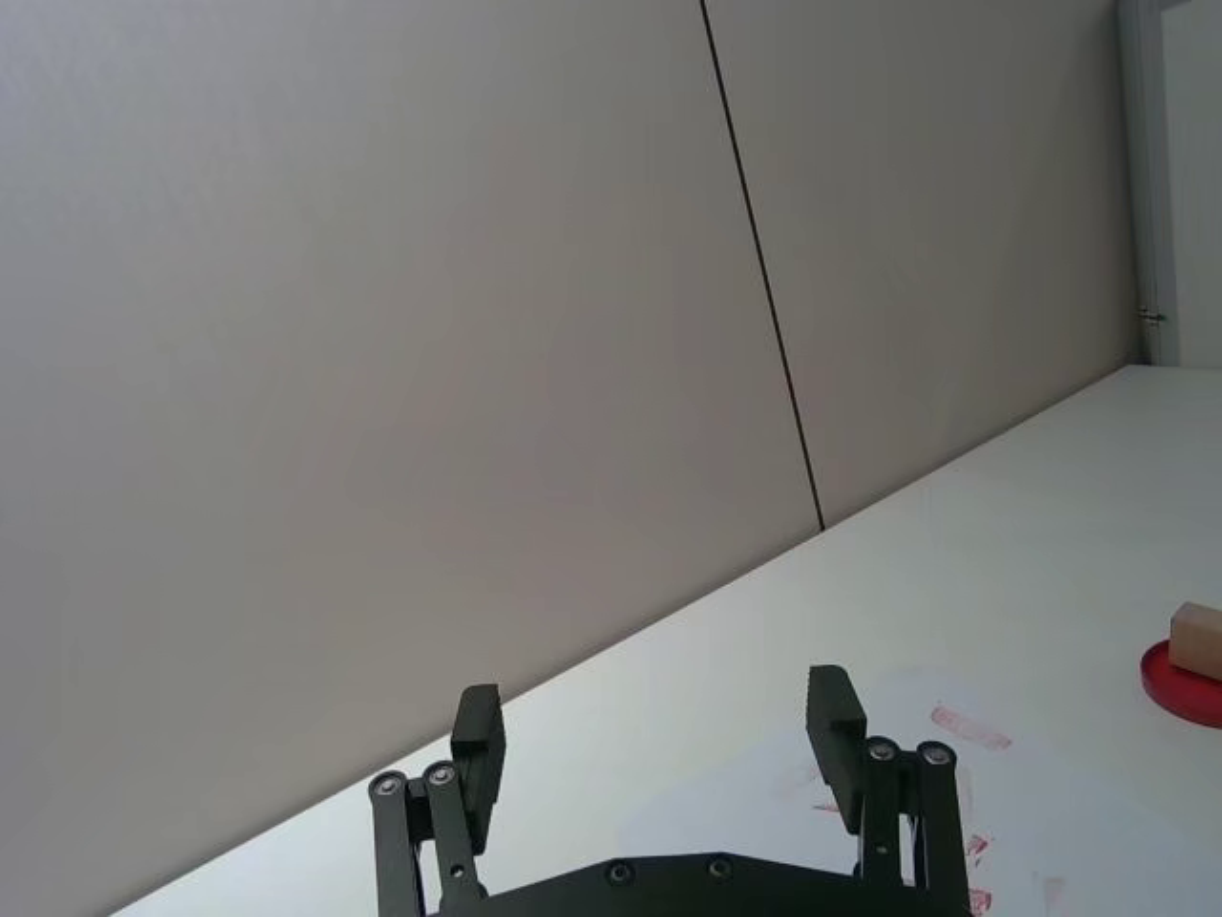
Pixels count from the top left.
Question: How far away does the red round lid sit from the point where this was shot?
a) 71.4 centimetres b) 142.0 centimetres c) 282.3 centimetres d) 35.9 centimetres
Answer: d

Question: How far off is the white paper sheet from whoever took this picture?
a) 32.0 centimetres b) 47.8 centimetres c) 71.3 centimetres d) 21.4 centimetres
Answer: a

